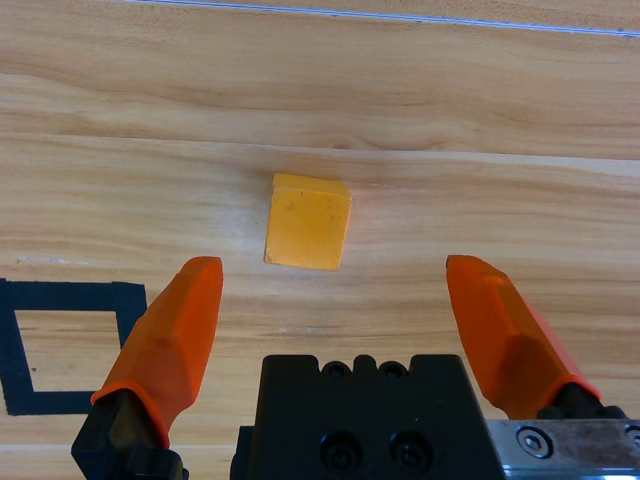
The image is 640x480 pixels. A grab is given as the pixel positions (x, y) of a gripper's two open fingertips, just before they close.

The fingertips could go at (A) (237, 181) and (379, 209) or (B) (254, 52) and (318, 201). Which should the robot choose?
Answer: A

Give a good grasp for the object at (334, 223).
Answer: [[251, 207], [359, 222]]

